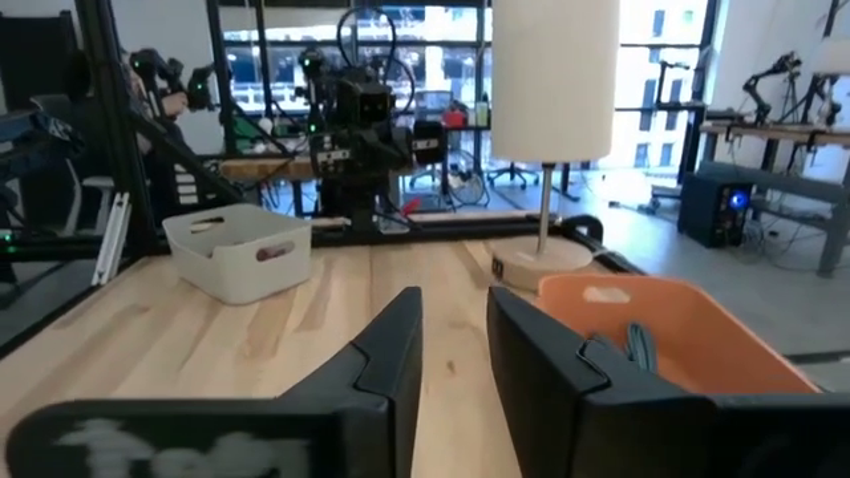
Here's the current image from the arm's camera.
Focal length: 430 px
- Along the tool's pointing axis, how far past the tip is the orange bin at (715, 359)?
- 7.8 inches
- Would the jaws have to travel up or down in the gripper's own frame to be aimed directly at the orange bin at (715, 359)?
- down
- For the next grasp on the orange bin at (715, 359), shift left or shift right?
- right
